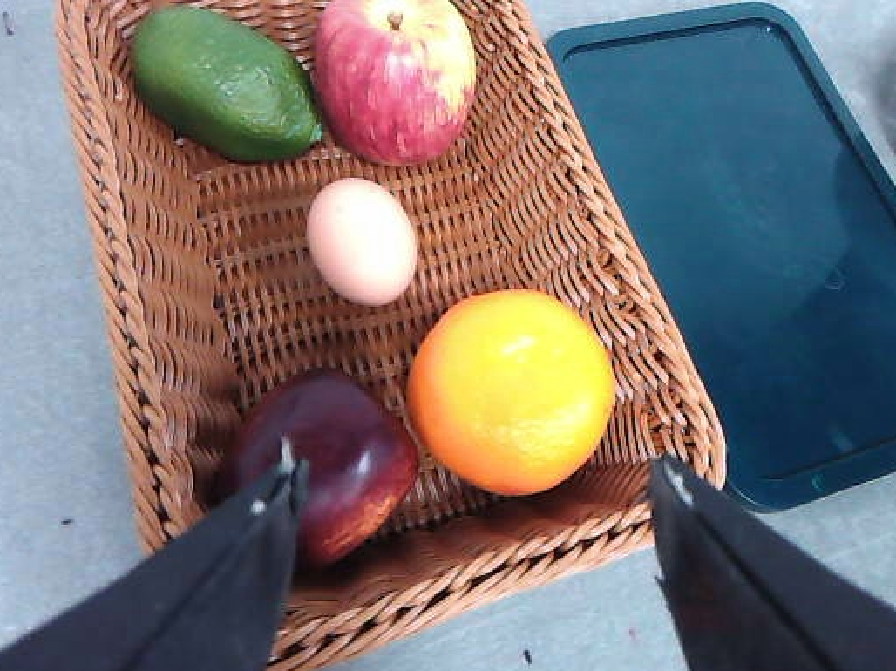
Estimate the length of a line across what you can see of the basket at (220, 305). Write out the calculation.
True size: about 19.9 cm
Opposite edges: (112, 350), (598, 171)
Size in the image = sqrt((598 - 112)^2 + (350 - 171)^2) = 518 px
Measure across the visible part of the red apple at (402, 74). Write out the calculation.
True size: about 6.8 cm
Opposite edges: (314, 74), (475, 74)
Size in the image = 475 - 314 = 161 px
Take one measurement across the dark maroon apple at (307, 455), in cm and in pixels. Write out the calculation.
True size: about 5.7 cm
Opposite edges: (253, 411), (384, 518)
Size in the image = sqrt((384 - 253)^2 + (518 - 411)^2) = 169 px
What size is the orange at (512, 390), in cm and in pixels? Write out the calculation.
True size: about 7.3 cm
Opposite edges: (457, 473), (567, 308)
Size in the image = sqrt((567 - 457)^2 + (473 - 308)^2) = 198 px
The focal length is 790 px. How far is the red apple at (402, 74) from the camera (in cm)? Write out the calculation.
Distance from the camera = focal length * true size / size in the image = 790 * 6.8 / 161 = 33.4 cm
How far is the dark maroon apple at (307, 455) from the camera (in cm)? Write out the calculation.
Distance from the camera = focal length * true size / size in the image = 790 * 5.7 / 169 = 26.6 cm
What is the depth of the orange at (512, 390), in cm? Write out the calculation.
Distance from the camera = focal length * true size / size in the image = 790 * 7.3 / 198 = 29.1 cm
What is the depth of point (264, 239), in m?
0.355
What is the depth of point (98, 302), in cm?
34.1
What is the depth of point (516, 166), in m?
0.364
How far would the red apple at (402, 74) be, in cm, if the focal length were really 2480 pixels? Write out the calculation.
Distance from the camera = focal length * true size / size in the image = 2480 * 6.8 / 161 = 104.7 cm
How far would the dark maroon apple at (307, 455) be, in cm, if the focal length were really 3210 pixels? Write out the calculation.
Distance from the camera = focal length * true size / size in the image = 3210 * 5.7 / 169 = 108.3 cm
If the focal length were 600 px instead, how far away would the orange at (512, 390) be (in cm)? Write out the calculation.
Distance from the camera = focal length * true size / size in the image = 600 * 7.3 / 198 = 22.1 cm
